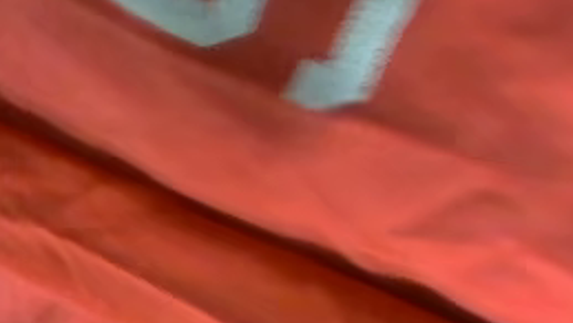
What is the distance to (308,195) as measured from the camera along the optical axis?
0.446ft

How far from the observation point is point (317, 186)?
0.133 metres

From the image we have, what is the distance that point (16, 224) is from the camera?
0.161 meters

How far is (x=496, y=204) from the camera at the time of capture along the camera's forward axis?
123 mm

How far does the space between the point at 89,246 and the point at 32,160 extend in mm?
23

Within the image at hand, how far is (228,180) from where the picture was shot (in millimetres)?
141

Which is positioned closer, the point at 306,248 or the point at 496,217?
the point at 496,217

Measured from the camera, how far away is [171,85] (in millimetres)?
131

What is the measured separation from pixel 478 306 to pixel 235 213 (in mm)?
51

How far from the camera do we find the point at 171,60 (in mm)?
128

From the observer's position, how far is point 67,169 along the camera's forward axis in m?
0.157

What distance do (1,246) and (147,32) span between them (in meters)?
0.071

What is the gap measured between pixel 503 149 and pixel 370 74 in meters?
0.025

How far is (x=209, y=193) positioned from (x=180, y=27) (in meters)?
0.038

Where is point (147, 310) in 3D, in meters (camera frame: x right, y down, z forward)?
(-0.031, 0.033, 0.162)

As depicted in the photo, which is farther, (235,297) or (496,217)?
(235,297)

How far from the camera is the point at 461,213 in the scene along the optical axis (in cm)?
12.6

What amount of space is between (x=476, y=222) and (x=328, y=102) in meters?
0.034

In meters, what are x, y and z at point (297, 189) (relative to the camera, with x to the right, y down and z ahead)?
(0.002, 0.005, 0.135)

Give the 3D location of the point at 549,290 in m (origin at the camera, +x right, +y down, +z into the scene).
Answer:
(0.047, 0.023, 0.128)
